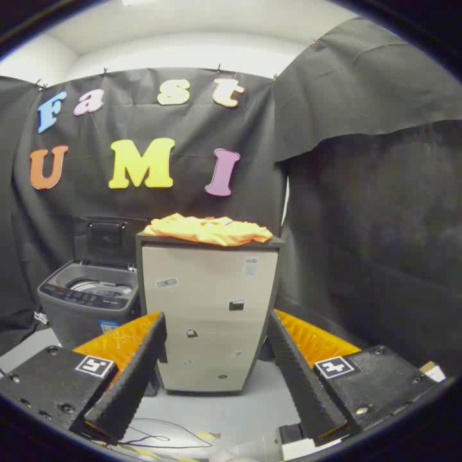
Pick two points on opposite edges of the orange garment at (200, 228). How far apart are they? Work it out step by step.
Actual size ≈ 32.4 cm
Endpoints: (149, 223), (272, 237)
Apparent size = √((272 - 149)² + (237 - 223)²) = 124 px
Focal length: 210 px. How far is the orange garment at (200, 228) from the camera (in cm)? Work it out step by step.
Distance = focal length × actual size / apparent size = 210 × 32.4 / 124 = 54.9 cm
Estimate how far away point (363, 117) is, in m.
0.397
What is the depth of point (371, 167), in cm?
48.4
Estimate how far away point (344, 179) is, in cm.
61.9
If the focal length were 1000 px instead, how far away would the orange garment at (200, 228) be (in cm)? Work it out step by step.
Distance = focal length × actual size / apparent size = 1000 × 32.4 / 124 = 261.3 cm
